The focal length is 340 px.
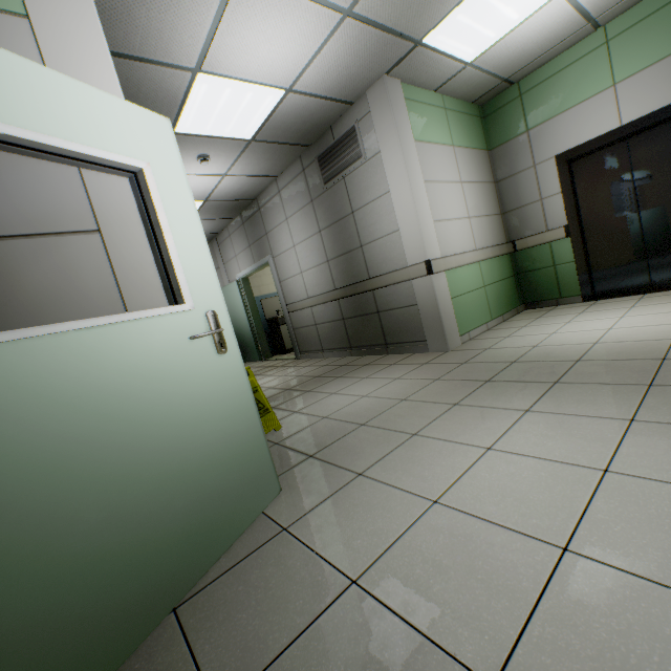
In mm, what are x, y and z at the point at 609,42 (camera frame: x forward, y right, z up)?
(4023, 3288, 3514)

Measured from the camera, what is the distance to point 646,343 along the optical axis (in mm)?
2666

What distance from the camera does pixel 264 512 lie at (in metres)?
1.76

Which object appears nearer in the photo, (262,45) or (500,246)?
(262,45)

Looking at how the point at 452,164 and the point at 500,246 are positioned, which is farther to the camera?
the point at 500,246

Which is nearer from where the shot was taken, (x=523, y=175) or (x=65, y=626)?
(x=65, y=626)

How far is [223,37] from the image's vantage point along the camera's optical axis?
9.05ft

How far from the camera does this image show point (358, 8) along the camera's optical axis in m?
2.84

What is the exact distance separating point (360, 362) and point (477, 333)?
1.68 m

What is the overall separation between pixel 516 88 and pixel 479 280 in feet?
9.29

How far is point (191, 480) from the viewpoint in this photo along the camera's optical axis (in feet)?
4.60

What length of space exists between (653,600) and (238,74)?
433 cm

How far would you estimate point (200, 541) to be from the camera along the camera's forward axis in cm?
139

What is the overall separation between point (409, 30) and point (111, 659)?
4.75 m

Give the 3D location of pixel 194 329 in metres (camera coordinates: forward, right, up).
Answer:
(1.56, -0.66, 0.03)

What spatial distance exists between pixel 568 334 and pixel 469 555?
311cm

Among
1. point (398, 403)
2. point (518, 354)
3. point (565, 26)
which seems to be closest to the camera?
point (398, 403)

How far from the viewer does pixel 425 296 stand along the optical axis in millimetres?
4191

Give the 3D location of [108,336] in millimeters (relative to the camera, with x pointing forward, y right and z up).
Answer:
(1224, -828, -2)

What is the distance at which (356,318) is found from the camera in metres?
5.29

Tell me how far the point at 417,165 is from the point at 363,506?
3895mm

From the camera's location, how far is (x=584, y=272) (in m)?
4.79

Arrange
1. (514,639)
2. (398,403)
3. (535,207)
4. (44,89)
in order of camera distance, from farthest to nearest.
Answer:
(535,207) > (398,403) > (44,89) > (514,639)
